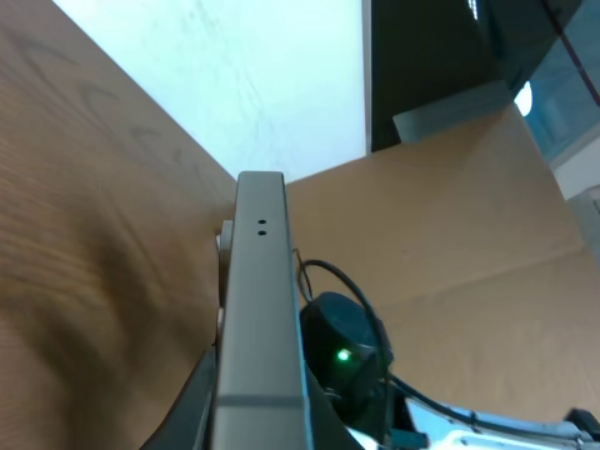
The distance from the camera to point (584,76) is ninety-eight inches.
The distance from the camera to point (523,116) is forty-three inches.
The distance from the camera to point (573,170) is eighty-seven inches.
